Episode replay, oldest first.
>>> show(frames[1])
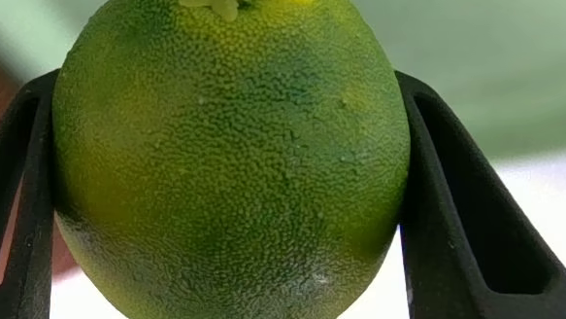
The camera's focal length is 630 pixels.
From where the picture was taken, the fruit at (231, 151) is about 9.0 centimetres away.
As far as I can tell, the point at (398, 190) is 10.6 centimetres from the camera.
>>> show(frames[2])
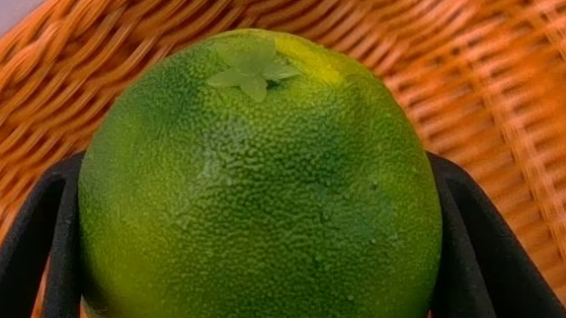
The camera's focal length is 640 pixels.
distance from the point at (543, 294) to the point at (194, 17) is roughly 10.9 centimetres
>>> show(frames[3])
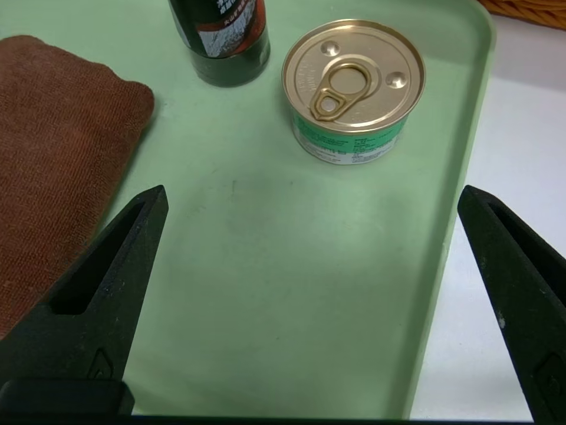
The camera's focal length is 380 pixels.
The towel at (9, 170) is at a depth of 15.8 centimetres.
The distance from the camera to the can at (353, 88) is 18.0 centimetres.
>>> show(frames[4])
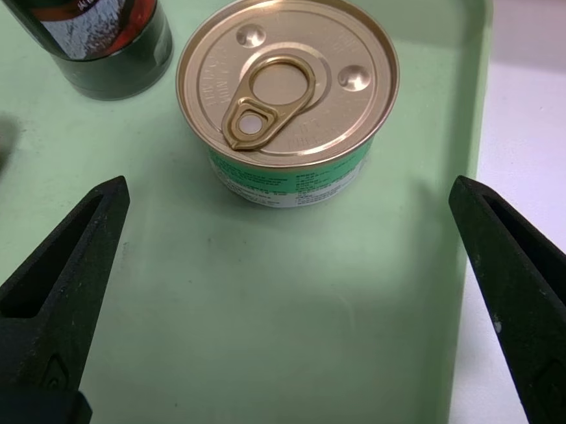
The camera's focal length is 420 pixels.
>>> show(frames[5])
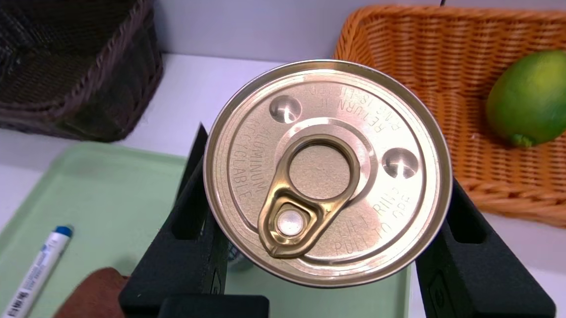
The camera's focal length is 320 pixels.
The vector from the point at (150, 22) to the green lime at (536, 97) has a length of 37.8 centimetres.
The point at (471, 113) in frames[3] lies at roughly 20.3 centimetres from the camera.
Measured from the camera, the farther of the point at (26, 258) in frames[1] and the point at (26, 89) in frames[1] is the point at (26, 89) in frames[1].
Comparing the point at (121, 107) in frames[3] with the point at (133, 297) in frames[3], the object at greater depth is the point at (121, 107) in frames[3].
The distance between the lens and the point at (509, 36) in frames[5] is 28.6 centimetres.
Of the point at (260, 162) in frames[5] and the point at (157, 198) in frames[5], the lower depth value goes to the point at (260, 162) in frames[5].
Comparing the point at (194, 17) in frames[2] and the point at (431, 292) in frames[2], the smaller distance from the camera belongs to the point at (431, 292) in frames[2].
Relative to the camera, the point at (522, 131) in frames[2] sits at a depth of 19.2 centimetres.
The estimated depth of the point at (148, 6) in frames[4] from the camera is 14.6 centimetres.
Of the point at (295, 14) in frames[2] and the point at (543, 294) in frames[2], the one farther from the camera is the point at (295, 14) in frames[2].
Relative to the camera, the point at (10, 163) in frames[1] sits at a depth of 10.2 centimetres.
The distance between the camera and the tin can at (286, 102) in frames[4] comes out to 12.6 centimetres.
